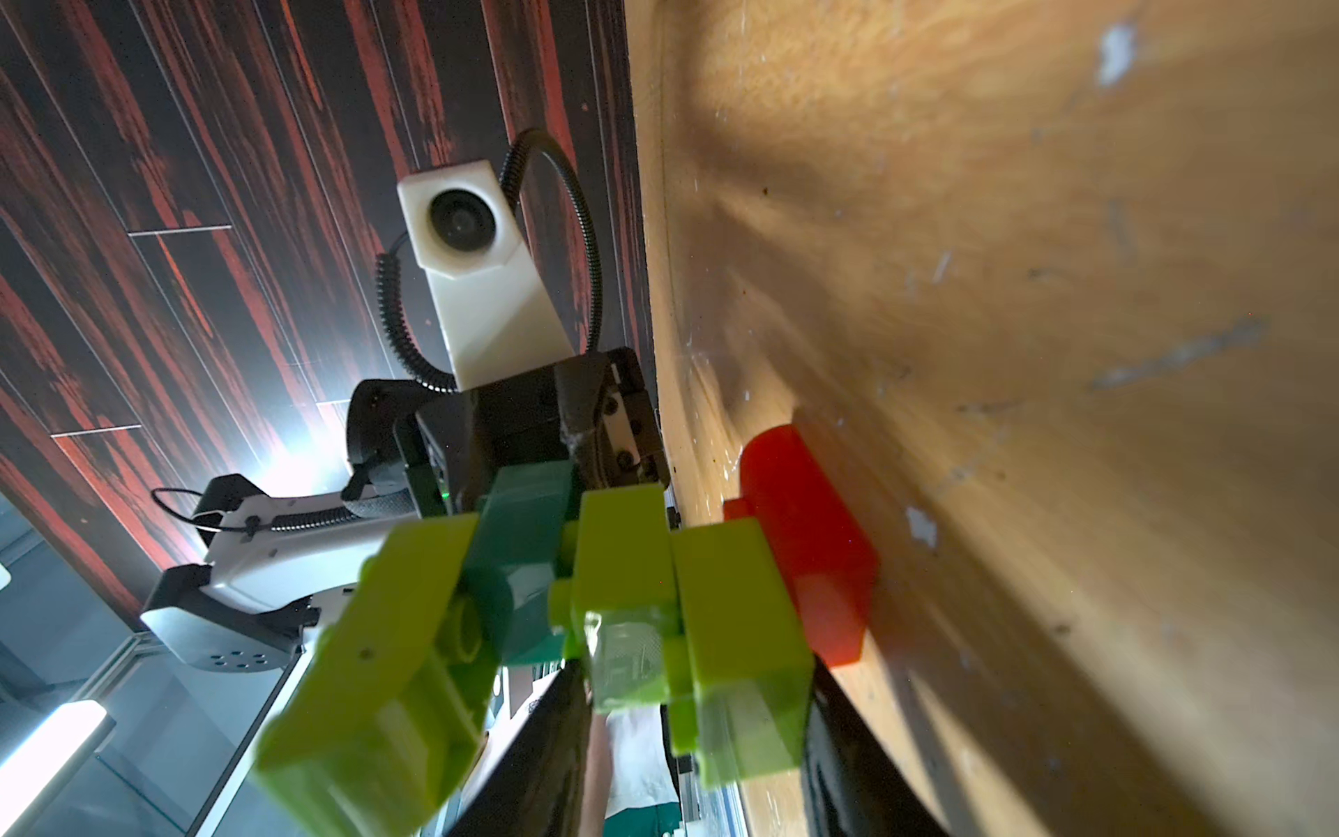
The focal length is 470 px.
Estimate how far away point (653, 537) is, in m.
0.095
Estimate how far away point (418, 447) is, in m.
0.182
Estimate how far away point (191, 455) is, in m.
0.730
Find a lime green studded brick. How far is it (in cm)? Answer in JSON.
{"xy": [750, 658], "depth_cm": 7.4}
